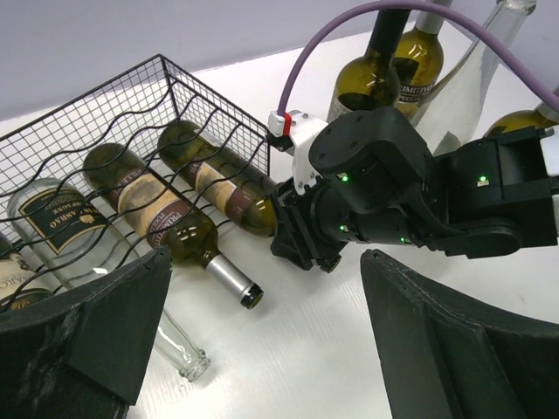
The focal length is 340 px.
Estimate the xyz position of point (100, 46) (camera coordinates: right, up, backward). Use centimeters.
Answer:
(-30.0, 27.6, -55.9)

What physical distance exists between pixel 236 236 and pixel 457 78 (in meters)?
0.332

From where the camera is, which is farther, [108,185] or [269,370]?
[108,185]

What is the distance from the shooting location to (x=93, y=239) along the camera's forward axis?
0.379 metres

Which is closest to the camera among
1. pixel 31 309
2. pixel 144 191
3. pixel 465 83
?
pixel 31 309

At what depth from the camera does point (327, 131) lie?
0.272m

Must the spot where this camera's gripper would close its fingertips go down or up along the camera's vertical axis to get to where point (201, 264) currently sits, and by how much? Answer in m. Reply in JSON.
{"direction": "down", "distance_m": 0.041}

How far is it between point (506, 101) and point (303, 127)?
58.6 centimetres

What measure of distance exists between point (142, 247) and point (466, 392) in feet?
1.426

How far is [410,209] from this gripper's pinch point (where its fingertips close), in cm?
15.5

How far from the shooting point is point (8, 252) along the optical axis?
0.379 meters

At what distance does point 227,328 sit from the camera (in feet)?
1.364

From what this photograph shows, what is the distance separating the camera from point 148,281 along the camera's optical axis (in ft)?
0.407

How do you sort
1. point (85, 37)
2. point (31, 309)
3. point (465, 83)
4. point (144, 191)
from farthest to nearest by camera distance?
point (85, 37) → point (144, 191) → point (465, 83) → point (31, 309)

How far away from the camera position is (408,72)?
0.411 metres

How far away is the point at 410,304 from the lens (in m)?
0.095

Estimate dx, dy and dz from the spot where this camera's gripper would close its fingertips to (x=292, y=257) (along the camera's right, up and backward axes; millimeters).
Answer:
(19, -35, -264)

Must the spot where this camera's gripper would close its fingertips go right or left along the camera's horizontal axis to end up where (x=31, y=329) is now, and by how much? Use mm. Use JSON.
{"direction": "left", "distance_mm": 44}

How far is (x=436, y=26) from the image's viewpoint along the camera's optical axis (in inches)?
14.83

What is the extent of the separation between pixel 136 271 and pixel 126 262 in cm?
31.2

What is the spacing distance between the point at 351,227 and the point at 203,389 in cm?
24.8

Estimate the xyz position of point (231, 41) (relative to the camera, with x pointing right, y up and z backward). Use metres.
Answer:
(-0.097, 0.335, -0.660)

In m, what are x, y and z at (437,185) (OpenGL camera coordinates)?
(0.121, 0.022, -0.265)

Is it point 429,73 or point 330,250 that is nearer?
point 330,250

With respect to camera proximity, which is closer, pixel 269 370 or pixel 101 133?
pixel 269 370

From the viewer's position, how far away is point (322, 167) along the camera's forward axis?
0.814ft

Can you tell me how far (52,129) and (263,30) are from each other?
0.424m
